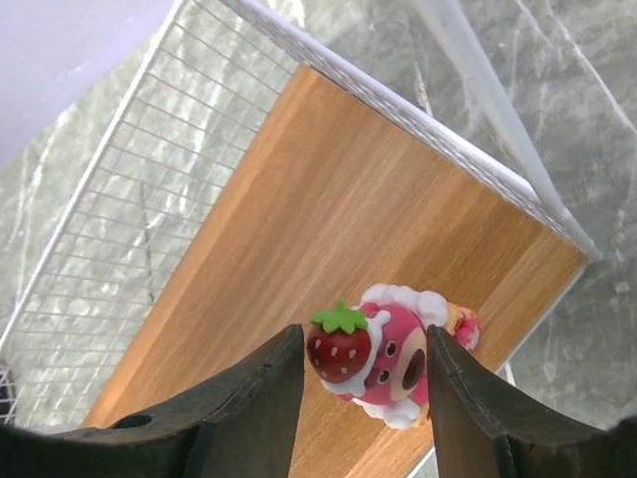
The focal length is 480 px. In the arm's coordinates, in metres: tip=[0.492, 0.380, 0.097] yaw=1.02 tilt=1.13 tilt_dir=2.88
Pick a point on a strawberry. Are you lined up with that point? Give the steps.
Strawberry: pixel (338, 337)
Where the gripper would land if it went straight down: (363, 338)
Gap right in the picture ≈ -0.004 m
Gap up in the picture ≈ 0.000 m
Picture right, in the arm's axes = (cos(yaw), sin(yaw)) = (cos(1.02), sin(1.02)) = (0.523, 0.852)
Picture up, in the arm's axes = (-sin(yaw), cos(yaw)) = (-0.852, 0.523)
Move = gap right × picture right + gap up × picture up = -0.004 × (0.523, 0.852) + 0.000 × (-0.852, 0.523) = (-0.002, -0.003) m
New position = tip + move = (0.492, 0.380) + (-0.002, -0.003) = (0.490, 0.377) m
Distance to move = √((-0.002)² + (-0.003)²) = 0.004 m
Lined up (within 0.02 m)? 0.004 < 0.02, so yes
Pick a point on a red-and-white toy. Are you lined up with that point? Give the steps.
Red-and-white toy: pixel (367, 357)
Where the gripper would land if it went straight down: (363, 338)
Gap right in the picture ≈ 0.000 m
Gap up in the picture ≈ -0.006 m
Picture right, in the arm's axes = (cos(yaw), sin(yaw)) = (cos(1.02), sin(1.02)) = (0.523, 0.852)
Picture up, in the arm's axes = (-sin(yaw), cos(yaw)) = (-0.852, 0.523)
Move = gap right × picture right + gap up × picture up = 0.000 × (0.523, 0.852) + (-0.006) × (-0.852, 0.523) = (0.005, -0.003) m
New position = tip + move = (0.492, 0.380) + (0.005, -0.003) = (0.497, 0.377) m
Distance to move = √(0.005² + (-0.003)²) = 0.006 m
Lined up (within 0.02 m)? 0.006 < 0.02, so yes
